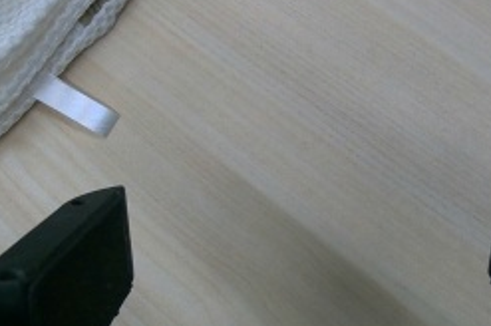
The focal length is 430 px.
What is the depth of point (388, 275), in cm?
14.6
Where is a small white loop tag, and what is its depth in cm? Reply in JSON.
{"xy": [76, 108], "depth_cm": 16.5}
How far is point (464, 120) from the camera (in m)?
0.152
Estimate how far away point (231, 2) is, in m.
0.167
